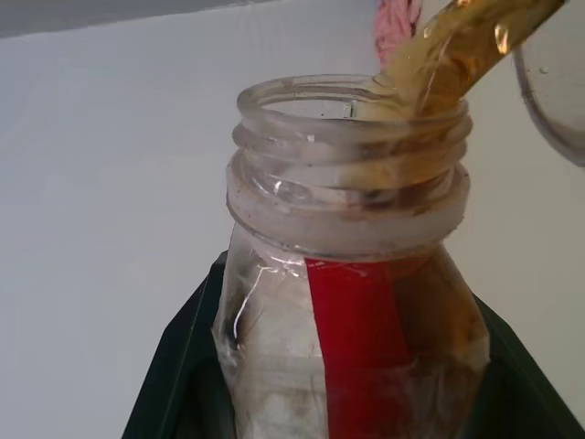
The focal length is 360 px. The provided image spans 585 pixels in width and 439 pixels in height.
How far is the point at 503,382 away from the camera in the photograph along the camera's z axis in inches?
2.63

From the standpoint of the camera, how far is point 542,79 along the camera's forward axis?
0.29m

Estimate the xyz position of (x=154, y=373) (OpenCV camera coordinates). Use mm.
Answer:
(-24, 27, 63)

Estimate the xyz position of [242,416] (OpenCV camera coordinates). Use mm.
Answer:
(-9, 35, 64)

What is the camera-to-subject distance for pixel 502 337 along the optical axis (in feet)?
0.23

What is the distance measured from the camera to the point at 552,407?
6.0cm

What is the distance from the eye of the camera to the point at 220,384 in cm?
6.3

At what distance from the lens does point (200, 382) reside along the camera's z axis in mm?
62

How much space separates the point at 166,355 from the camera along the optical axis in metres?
0.07

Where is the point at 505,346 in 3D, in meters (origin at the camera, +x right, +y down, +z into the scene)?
(0.042, 0.025, 0.070)

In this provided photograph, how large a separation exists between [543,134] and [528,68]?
0.06 meters

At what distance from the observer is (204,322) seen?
69mm

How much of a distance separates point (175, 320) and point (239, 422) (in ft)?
0.08

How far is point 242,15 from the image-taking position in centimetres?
76.8

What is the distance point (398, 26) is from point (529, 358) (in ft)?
2.10
